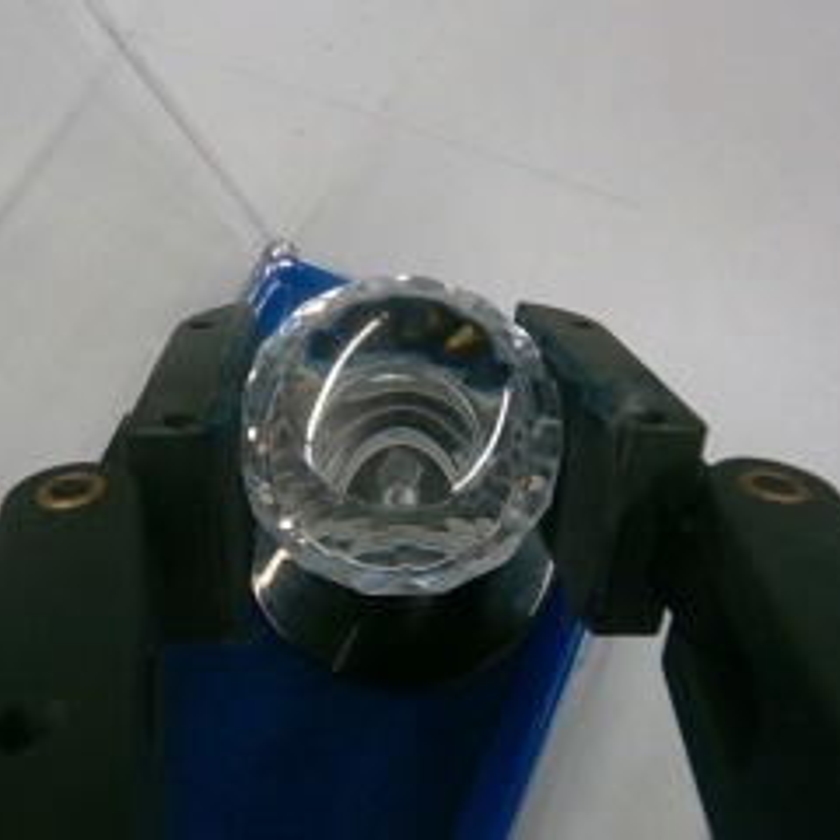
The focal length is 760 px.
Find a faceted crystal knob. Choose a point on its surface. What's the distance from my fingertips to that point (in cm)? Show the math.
Where the fingertips would meet: at (381, 387), depth: about 10.8 cm
Faceted crystal knob: at (400, 393), depth: about 9.7 cm
Ahead = object depth - fingertip depth = 9.7 - 10.8 = -1.1 cm
Right of the fingertips: about 0.2 cm
Down from the fingertips: about 0.1 cm
Total distance = sqrt(ahead^2 + right^2 + down^2) = sqrt((-1.1)^2 + 0.2^2 + 0.1^2) = 1.1 cm
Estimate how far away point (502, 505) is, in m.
0.088
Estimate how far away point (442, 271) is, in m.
0.169
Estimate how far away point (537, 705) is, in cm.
12.5
